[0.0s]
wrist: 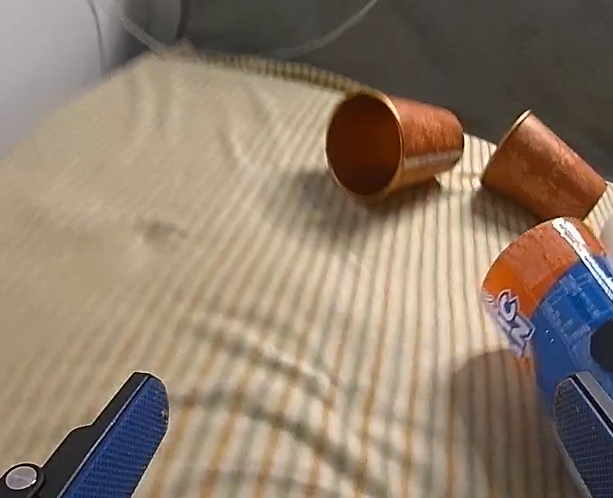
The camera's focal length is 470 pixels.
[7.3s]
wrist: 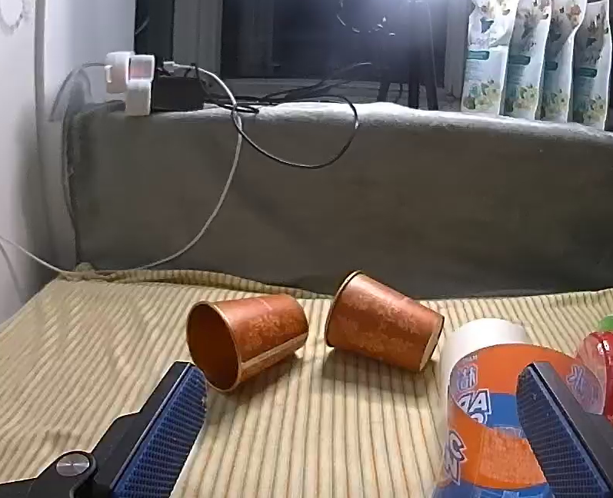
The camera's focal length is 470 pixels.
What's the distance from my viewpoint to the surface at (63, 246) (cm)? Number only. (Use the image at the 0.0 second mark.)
23.8

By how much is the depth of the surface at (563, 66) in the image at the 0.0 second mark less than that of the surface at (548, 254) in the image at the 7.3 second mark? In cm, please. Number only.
12.6

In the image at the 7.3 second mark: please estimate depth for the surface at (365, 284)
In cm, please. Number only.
39.5

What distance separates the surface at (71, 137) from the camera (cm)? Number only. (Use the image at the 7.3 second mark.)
53.3

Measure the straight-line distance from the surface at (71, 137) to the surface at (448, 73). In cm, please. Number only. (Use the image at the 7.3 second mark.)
90.5

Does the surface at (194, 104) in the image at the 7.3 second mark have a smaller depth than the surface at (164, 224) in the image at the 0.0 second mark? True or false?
false

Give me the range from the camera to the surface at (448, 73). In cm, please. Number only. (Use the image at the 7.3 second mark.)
108.9

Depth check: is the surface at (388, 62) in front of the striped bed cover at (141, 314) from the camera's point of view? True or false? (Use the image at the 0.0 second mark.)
false

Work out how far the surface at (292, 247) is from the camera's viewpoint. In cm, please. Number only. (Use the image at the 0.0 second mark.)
27.0

